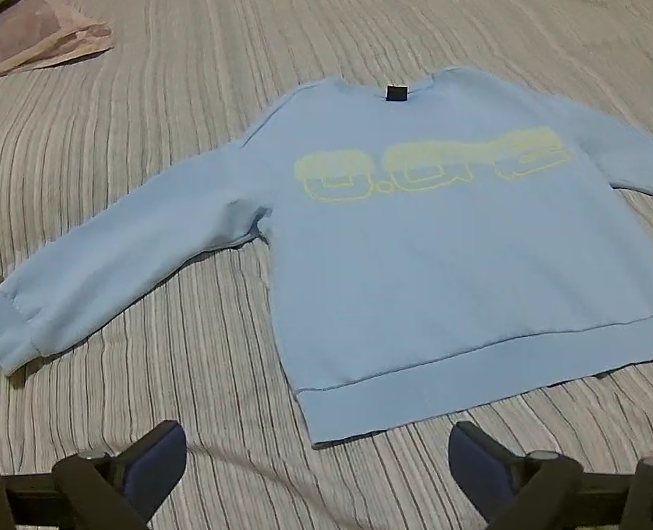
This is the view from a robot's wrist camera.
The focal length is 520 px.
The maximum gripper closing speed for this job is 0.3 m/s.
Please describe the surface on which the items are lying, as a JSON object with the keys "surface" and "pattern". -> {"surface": "fabric cover", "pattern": "striped"}
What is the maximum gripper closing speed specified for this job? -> The maximum gripper closing speed is 0.3 m/s.
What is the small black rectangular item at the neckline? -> It is a label sewn at the neckline of the garment.
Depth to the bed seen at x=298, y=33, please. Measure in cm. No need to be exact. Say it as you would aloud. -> ninety-one centimetres
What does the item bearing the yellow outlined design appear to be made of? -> It appears to be made of soft knitted fabric.
